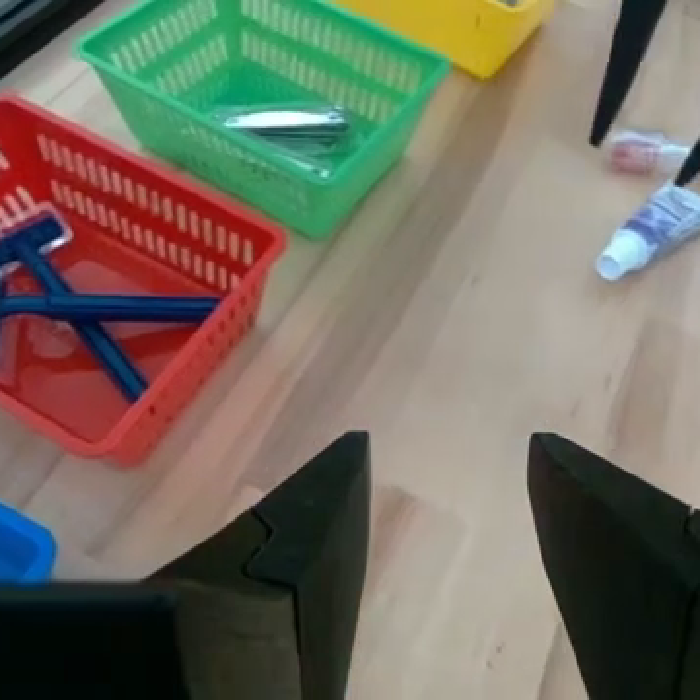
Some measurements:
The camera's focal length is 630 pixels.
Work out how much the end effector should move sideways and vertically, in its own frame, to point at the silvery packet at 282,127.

left 7.3 cm and up 5.5 cm

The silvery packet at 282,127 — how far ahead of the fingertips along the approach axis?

27.1 cm

